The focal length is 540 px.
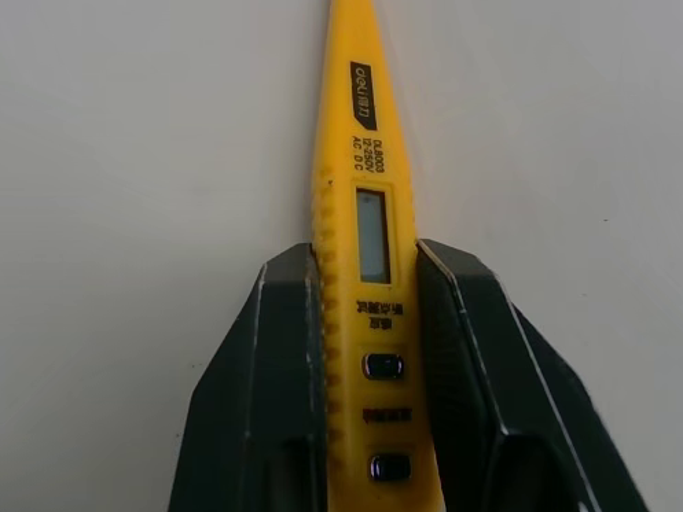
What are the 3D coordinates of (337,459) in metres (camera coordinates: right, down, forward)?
(-0.001, 0.029, 0.078)

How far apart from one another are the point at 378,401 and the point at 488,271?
2.5 cm

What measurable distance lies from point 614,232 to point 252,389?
0.279ft

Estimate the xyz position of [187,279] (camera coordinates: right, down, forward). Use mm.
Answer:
(-28, 4, 99)

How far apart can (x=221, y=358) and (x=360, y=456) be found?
26 mm

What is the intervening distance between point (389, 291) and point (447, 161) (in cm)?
4.3

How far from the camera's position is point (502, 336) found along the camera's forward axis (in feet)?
0.218

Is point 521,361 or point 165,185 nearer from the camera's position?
point 521,361

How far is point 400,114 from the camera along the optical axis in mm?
122

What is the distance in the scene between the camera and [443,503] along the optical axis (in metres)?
0.079

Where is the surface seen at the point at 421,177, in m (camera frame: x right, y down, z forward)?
(0.017, -0.017, 0.117)

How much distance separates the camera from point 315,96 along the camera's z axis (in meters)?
0.109

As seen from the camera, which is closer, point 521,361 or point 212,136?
point 521,361

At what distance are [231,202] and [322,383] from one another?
5.0cm

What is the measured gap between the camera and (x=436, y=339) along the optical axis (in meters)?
0.077

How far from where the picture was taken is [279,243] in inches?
3.90

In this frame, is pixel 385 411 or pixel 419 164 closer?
pixel 385 411

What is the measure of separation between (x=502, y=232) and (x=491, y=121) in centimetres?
2.6

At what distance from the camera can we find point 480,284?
0.244 feet

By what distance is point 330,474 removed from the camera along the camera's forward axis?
78 millimetres

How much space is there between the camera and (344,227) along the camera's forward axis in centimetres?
9.0
